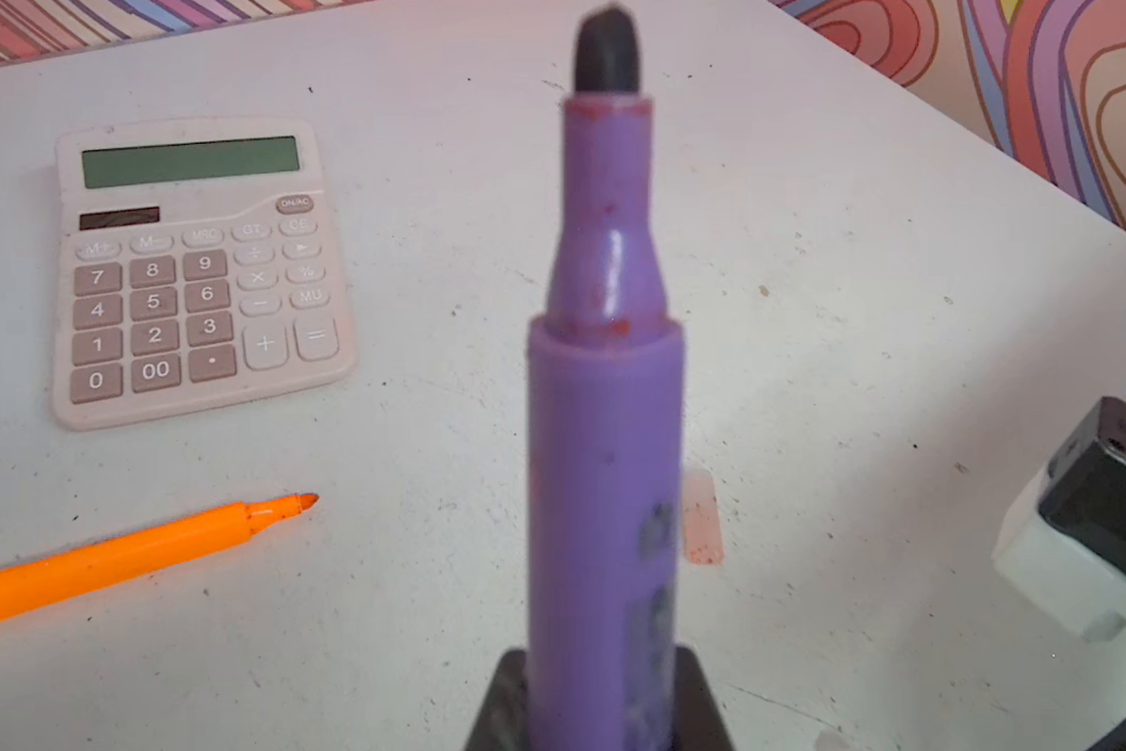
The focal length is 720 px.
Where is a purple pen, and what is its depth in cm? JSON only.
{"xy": [605, 339], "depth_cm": 6.0}
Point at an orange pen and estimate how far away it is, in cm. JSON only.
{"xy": [22, 587], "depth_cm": 24.4}
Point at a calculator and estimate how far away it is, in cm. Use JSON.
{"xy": [200, 277], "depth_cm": 33.2}
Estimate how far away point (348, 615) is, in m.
0.268
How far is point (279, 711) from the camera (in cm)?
24.4
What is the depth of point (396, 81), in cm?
50.6
